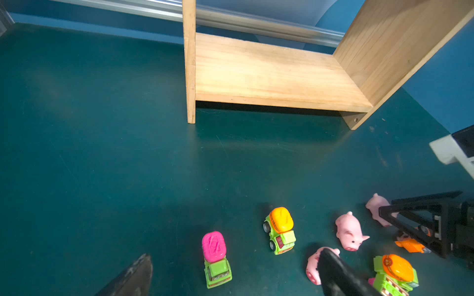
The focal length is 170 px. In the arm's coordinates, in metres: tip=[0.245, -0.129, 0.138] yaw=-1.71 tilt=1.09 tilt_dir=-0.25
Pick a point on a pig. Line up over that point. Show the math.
Pig: at (351, 237)
Where the gripper would land: (212, 274)
Offset right in the picture ≈ 0.196 m
Offset up in the picture ≈ 0.043 m
Picture right, in the arm's axes = (cos(yaw), sin(yaw)) = (cos(-1.71), sin(-1.71)) = (-0.139, -0.990)
Picture up, in the arm's axes = (-sin(yaw), cos(yaw)) = (0.990, -0.139)
Move = offset right × picture right + offset up × picture up = 0.196 × (-0.139, -0.990) + 0.043 × (0.990, -0.139) = (0.015, -0.200) m
New position = tip + move = (0.245, -0.129) + (0.015, -0.200) = (0.260, -0.329) m
Length of the move = √(0.015² + (-0.200)²) = 0.201 m
Lined up already (within 0.02 m)? 0.201 ≥ 0.02, so no
